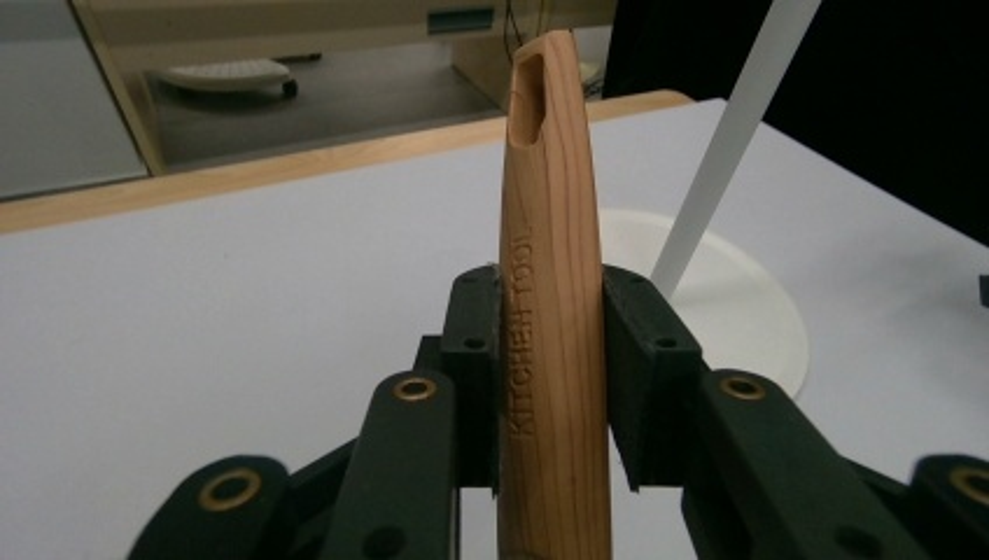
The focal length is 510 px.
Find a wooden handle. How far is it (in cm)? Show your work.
Location: (553, 500)
Edge pixels: (504, 295), (600, 295)
Apparent size = 600 - 504 = 96 px
Real size ~ 1.7 cm
Depth = focal length * real size / apparent size = 510 * 1.7 / 96 = 9.0 cm
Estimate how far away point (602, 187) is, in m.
0.48
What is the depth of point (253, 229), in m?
0.39
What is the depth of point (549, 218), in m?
0.09
